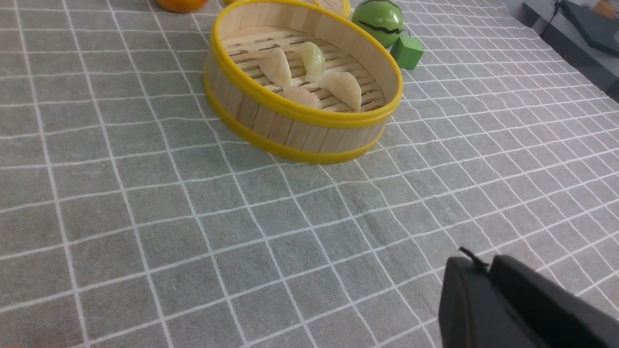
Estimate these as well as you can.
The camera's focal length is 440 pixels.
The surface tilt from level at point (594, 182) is 0 deg.
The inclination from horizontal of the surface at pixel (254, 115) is 90 deg.
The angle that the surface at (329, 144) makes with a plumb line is 1 deg.
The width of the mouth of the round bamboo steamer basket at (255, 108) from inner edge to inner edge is 20.1 centimetres.
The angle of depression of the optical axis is 44 deg.
